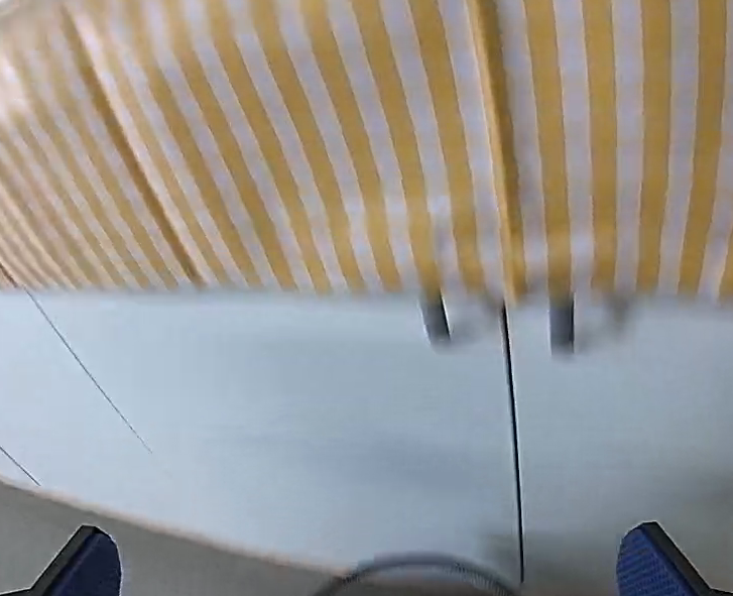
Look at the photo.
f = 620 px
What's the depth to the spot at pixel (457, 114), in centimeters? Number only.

24.2

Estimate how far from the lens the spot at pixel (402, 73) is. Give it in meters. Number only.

0.236

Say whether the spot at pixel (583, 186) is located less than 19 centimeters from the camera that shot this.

No

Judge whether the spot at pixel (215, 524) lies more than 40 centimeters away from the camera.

Yes

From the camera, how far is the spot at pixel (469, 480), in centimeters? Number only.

50.7

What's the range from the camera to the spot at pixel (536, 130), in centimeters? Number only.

23.8

